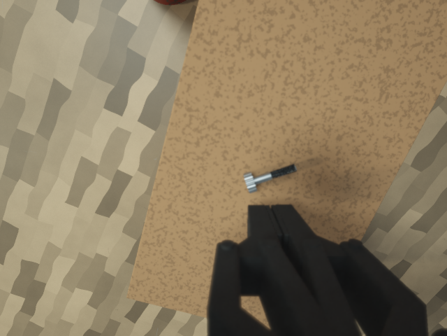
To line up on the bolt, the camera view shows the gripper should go up.
